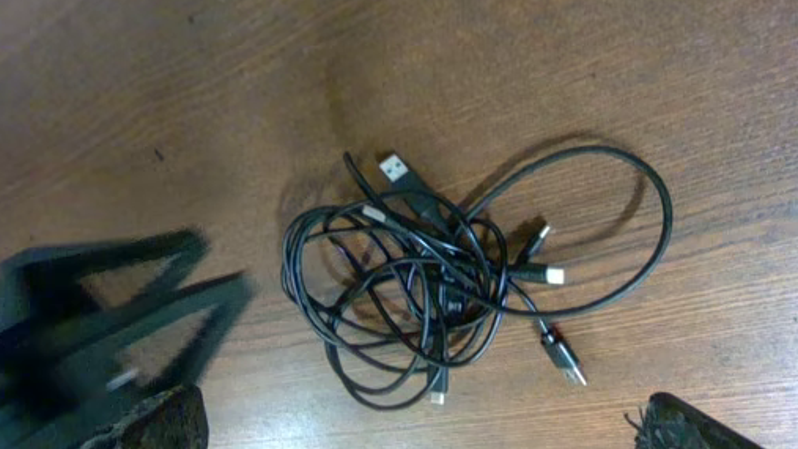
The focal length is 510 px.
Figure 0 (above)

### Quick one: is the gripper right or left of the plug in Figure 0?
Left.

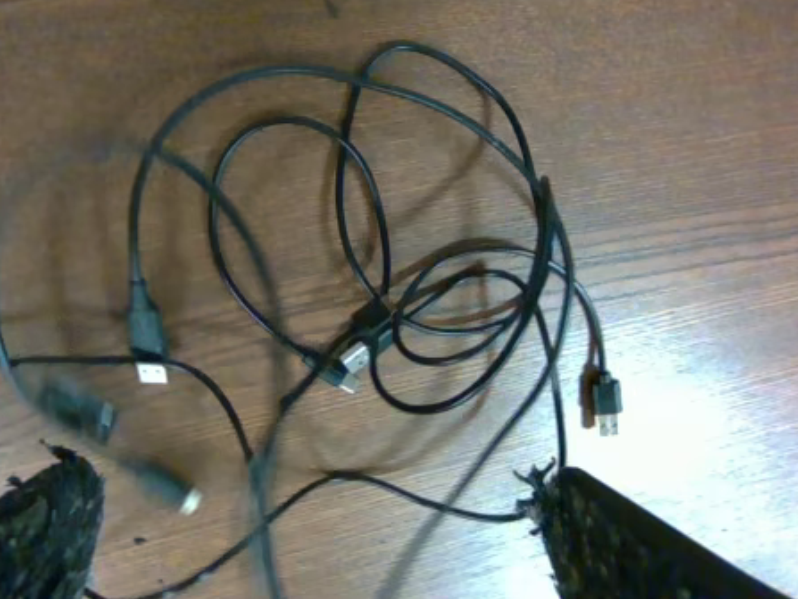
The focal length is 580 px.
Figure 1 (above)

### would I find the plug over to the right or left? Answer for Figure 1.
Right.

